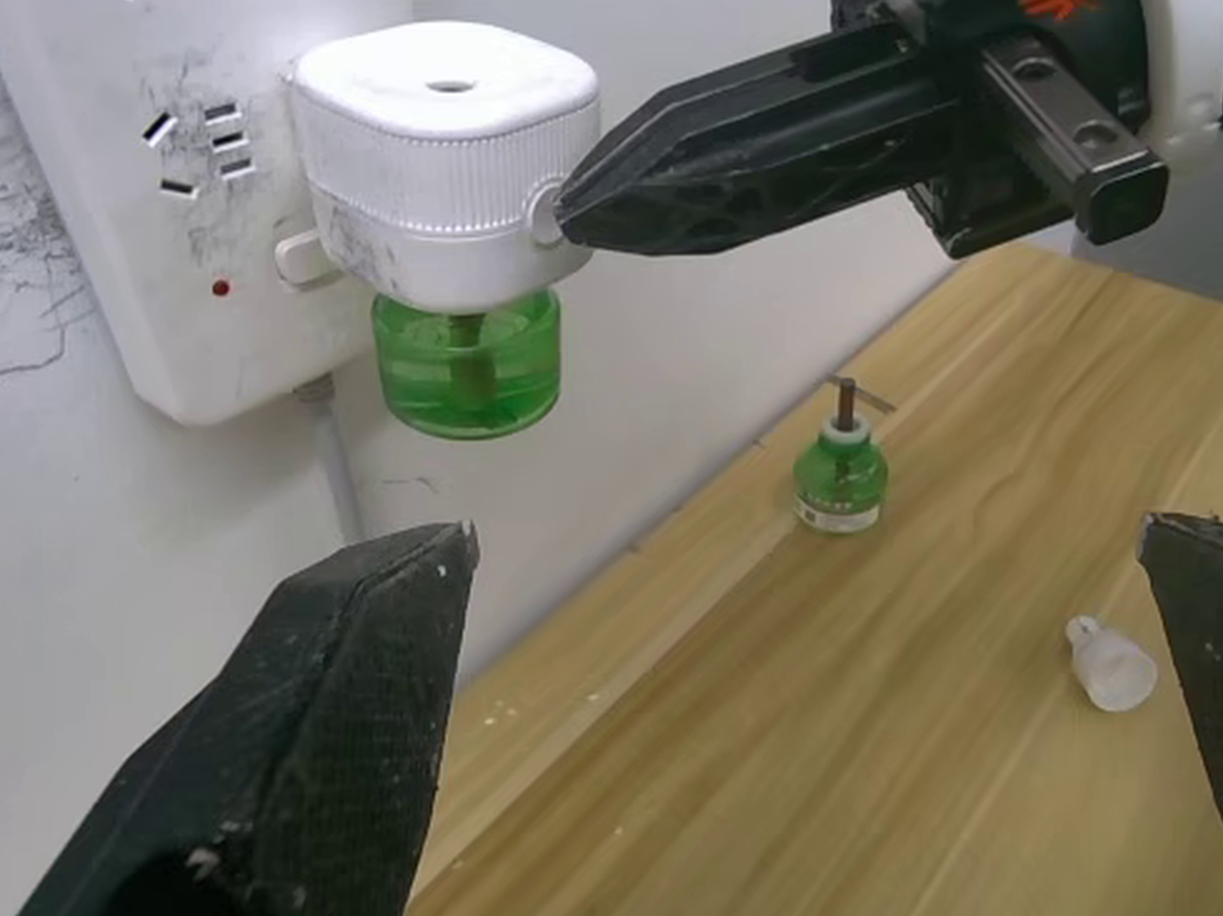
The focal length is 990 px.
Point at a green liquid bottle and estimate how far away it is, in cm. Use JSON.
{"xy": [463, 361], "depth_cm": 21.4}
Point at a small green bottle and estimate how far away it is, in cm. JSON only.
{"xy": [836, 474], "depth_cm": 44.9}
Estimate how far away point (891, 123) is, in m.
0.170
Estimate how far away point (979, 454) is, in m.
0.509
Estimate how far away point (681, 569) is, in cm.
45.1
